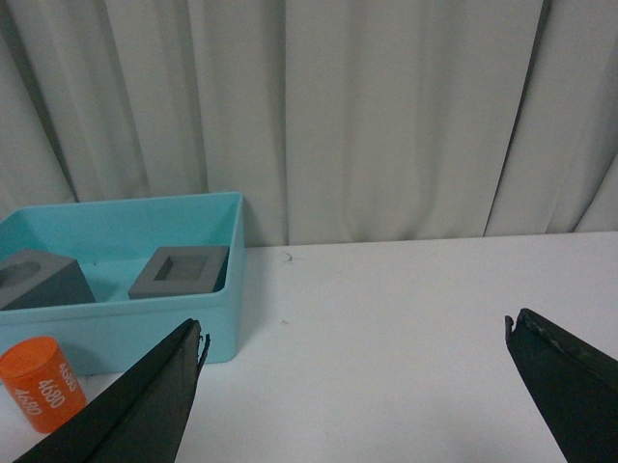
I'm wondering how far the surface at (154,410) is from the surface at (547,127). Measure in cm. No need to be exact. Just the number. 58
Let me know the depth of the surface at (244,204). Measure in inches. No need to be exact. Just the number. 23
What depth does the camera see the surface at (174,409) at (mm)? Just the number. 84
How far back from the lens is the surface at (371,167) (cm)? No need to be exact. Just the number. 55
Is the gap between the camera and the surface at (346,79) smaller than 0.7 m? yes
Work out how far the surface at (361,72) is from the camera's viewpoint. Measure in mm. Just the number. 477
